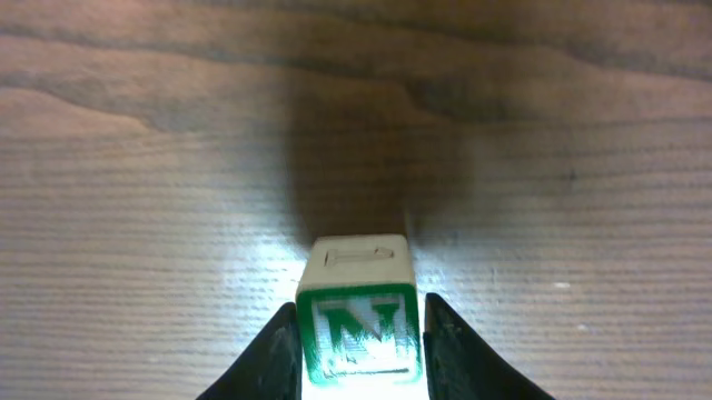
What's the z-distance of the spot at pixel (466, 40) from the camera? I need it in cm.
9.9cm
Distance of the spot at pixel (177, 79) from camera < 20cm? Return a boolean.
True
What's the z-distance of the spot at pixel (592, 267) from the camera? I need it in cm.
11.4cm
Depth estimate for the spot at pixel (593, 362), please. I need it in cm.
12.2cm
